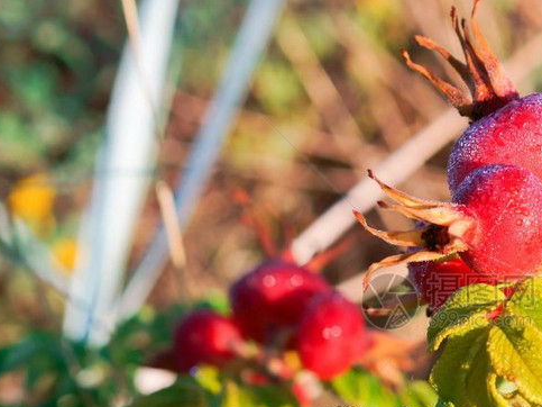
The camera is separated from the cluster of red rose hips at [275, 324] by 37.8 cm.
